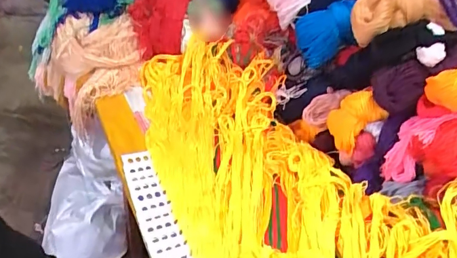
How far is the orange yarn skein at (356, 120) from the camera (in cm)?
67.8
